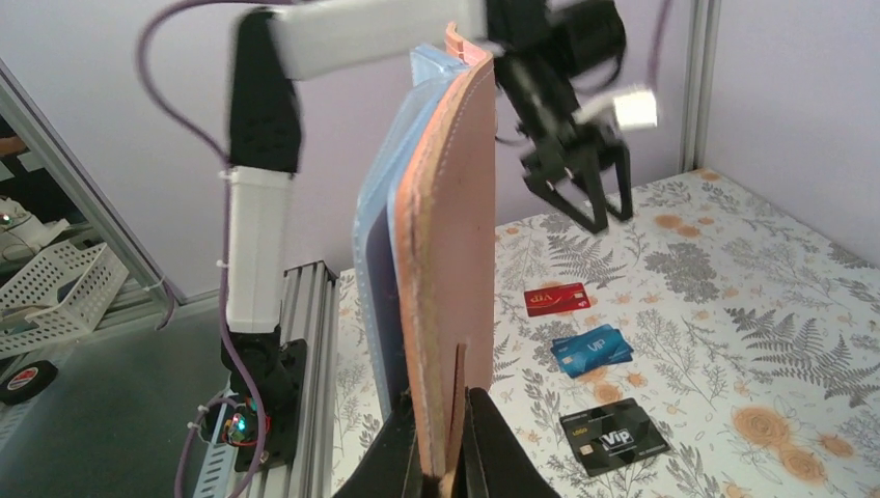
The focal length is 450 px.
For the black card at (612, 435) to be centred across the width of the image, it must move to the left.
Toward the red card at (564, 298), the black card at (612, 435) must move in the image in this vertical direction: up.
